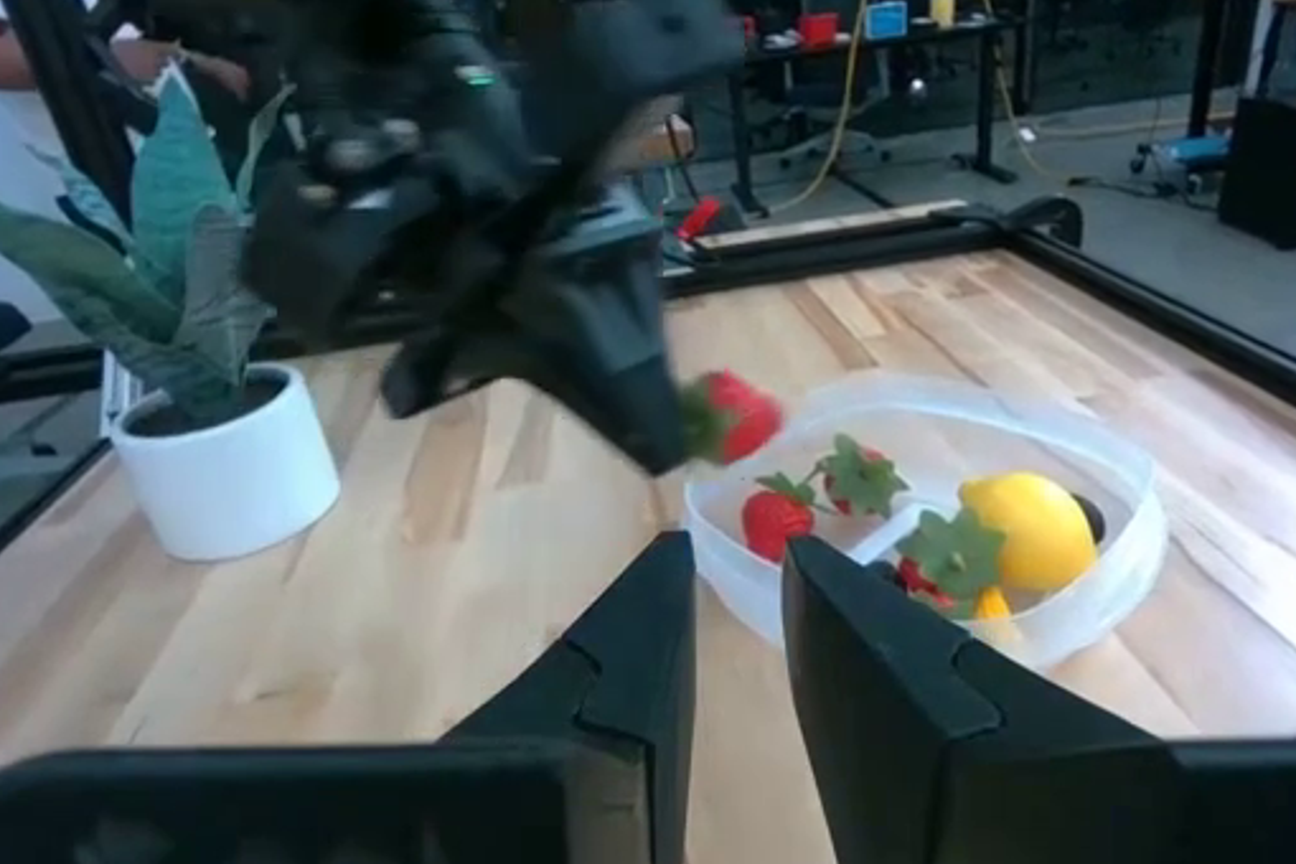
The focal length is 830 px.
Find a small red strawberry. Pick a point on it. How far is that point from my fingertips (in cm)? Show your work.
Where the fingertips would meet: pixel (761, 569), depth ~ 10.9 cm
Small red strawberry: pixel (730, 415), depth ~ 26.8 cm
Ahead = object depth - fingertip depth = 26.8 - 10.9 = 15.9 cm
Right of the fingertips ~ 0.5 cm
Down from the fingertips ~ -2.3 cm
Distance = sqrt(ahead**2 + right**2 + down**2) = sqrt(15.9**2 + 0.5**2 + (-2.3)**2) = 16.1 cm
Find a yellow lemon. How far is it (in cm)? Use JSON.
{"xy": [1020, 501], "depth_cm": 31.9}
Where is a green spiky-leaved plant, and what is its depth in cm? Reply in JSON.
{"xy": [156, 301], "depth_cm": 39.4}
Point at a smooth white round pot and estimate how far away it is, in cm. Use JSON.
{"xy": [235, 481], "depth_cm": 42.2}
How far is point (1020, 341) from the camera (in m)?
0.556
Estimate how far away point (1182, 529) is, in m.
0.364
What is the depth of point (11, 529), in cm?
48.6
